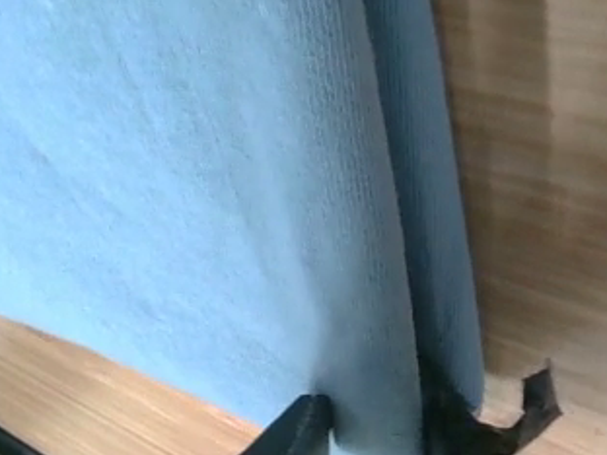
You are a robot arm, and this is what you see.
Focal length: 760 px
Find the depth of the surface at (382, 267).
12.3 centimeters
Who is nearer to the camera, the surface at (362, 269) or the surface at (214, 319)?
The surface at (362, 269)
How far into the scene is the surface at (477, 335), counting from the camera?
13.4 centimeters
Distance of the surface at (255, 158) from the lens?
13.2 centimeters
Let me know whether the surface at (216, 306) is farther from the camera than 20 centimeters.
No
How far does the camera sit from the surface at (504, 413)?
15.4 centimeters
How far off is the surface at (255, 158) from the surface at (504, 413)?
7.4 centimeters
What's the 3D distance the surface at (477, 335) to the surface at (214, 319)?
6.8 centimeters
